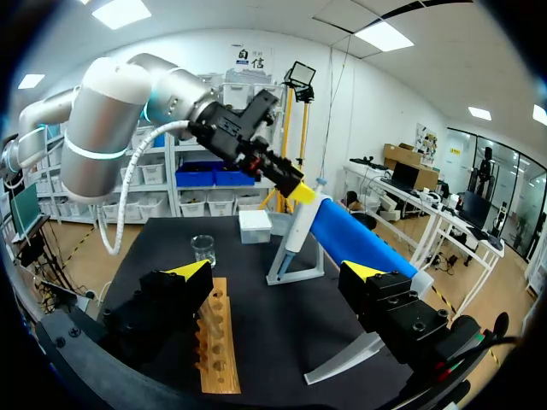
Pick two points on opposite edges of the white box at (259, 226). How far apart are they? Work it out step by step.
True size ≈ 10.3 cm
Edges: (240, 228), (271, 225)
Size in the image = √((271 - 240)² + (228 - 225)²) = 31 px
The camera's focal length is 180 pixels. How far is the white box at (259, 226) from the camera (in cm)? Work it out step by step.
Distance from the camera = focal length · true size / size in the image = 180 · 10.3 / 31 = 59.8 cm
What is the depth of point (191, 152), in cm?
210.2
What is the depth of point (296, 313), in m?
0.359
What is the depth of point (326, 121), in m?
2.380
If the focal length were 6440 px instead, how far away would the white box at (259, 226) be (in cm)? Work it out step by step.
Distance from the camera = focal length · true size / size in the image = 6440 · 10.3 / 31 = 2139.7 cm
